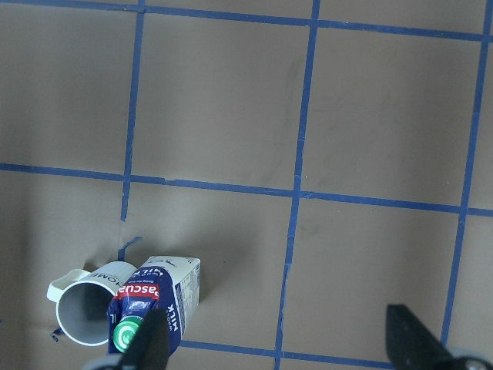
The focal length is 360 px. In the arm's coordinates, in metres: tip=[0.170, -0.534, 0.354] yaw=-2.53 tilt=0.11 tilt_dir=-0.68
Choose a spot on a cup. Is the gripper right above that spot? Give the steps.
Cup: pixel (82, 294)
Where the gripper would land: (265, 223)
Error right in the picture ≈ -0.250 m
Error up in the picture ≈ -0.088 m
Picture right, in the arm's axes = (cos(yaw), sin(yaw)) = (cos(-2.53), sin(-2.53)) = (-0.819, -0.574)
Picture up, in the arm's axes = (-sin(yaw), cos(yaw)) = (0.574, -0.819)
Move = error right × picture right + error up × picture up = -0.250 × (-0.819, -0.574) + (-0.088) × (0.574, -0.819) = (0.154, 0.216) m
New position = tip + move = (0.170, -0.534) + (0.154, 0.216) = (0.324, -0.318) m
Length of the move = √(0.154² + 0.216²) = 0.265 m
Lined up (within 0.02 m)? 0.265 ≥ 0.02, so no
